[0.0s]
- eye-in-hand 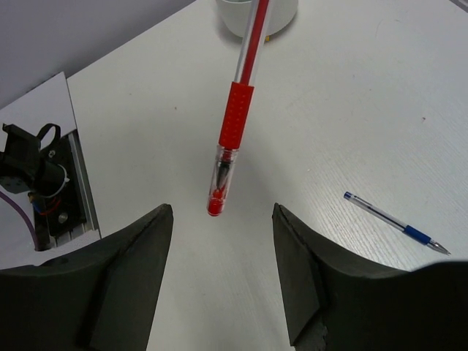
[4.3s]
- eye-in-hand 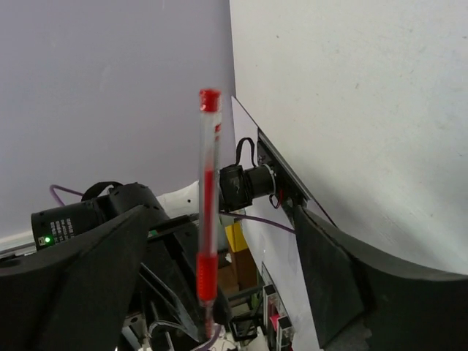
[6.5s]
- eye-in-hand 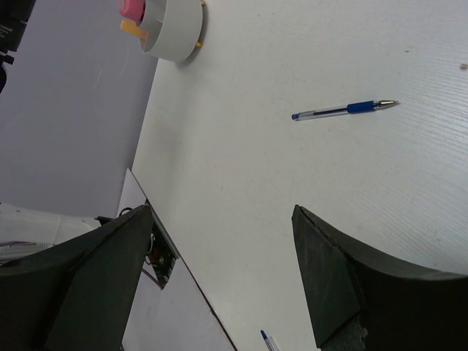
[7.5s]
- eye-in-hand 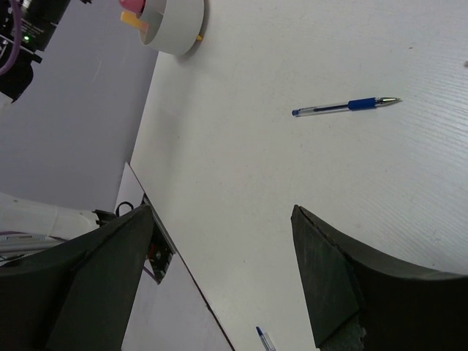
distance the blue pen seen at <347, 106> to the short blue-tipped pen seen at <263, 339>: 34.4 cm
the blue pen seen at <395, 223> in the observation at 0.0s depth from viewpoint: 36.4 cm
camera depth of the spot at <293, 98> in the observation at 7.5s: 40.0 cm
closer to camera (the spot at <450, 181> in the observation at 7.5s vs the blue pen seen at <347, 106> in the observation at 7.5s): the spot at <450, 181> in the observation at 7.5s
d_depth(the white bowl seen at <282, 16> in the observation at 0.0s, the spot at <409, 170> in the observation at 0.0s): 11.3 cm
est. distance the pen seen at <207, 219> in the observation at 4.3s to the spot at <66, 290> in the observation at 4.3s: 8.8 cm
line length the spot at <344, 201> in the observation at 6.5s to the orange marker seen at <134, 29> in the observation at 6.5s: 56.9 cm
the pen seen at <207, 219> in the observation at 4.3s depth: 15.8 cm
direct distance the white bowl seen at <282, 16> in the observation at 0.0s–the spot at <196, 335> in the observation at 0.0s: 52.9 cm
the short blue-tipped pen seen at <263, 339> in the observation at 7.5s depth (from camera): 41.8 cm
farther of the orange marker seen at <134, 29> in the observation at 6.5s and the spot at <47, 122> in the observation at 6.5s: the spot at <47, 122> in the observation at 6.5s
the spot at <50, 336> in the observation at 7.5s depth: 6.9 cm
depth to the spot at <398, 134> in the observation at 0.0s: 40.9 cm
